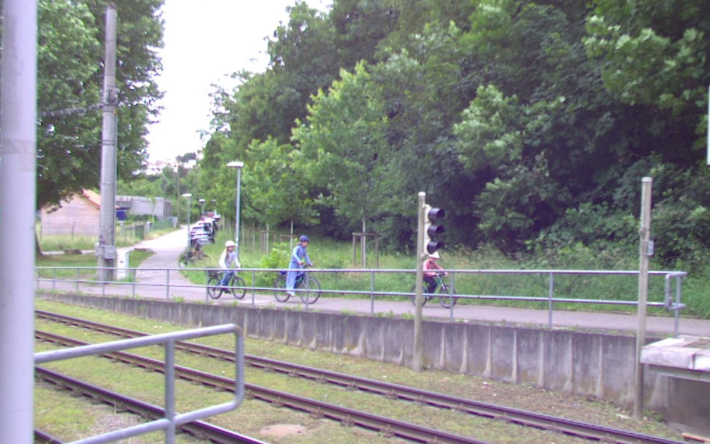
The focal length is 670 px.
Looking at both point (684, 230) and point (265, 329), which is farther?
point (265, 329)

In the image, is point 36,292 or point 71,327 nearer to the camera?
point 71,327

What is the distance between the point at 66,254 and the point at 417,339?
41.5m

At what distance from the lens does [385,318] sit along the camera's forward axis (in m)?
13.0

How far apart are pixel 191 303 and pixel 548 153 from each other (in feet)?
33.9

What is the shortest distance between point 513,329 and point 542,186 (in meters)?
6.54

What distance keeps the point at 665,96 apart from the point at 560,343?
22.3 ft

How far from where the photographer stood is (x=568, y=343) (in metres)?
10.1

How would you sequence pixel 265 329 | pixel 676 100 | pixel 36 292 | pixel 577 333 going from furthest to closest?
pixel 36 292, pixel 265 329, pixel 676 100, pixel 577 333

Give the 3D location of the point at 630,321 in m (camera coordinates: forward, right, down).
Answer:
(11.49, 4.89, 1.71)

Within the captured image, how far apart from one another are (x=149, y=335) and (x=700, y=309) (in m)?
12.7

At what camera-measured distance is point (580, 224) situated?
15.8 meters

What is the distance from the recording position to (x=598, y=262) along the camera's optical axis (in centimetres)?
1390

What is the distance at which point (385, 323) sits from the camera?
12826mm

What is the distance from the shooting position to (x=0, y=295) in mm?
25899

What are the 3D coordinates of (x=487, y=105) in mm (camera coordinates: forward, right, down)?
(16310, 3294, -2789)

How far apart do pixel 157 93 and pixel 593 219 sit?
37.3 meters

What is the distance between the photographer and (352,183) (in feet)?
72.8

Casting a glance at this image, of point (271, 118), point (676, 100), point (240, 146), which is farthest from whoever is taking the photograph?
point (240, 146)

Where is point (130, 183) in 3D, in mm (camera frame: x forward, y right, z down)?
(48961, -15908, -2651)

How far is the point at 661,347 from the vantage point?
9040mm

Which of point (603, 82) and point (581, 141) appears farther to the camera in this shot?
point (581, 141)

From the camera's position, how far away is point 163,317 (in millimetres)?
18868
